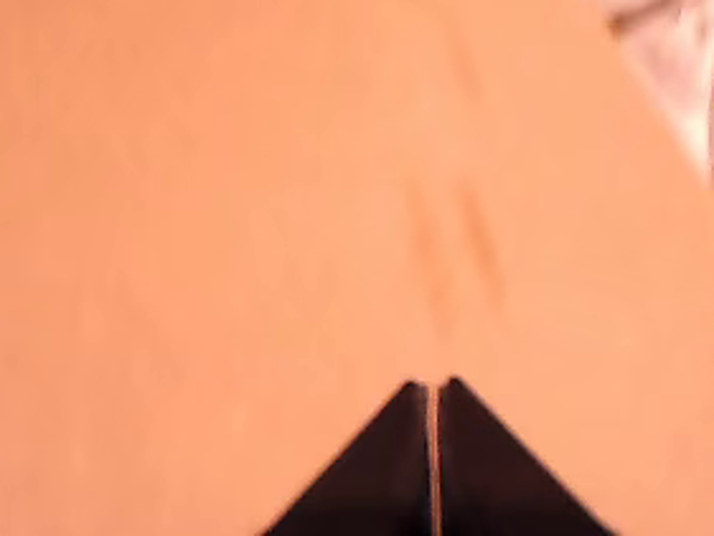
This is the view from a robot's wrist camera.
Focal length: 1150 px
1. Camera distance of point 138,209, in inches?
10 in
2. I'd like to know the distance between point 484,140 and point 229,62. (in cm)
7 cm
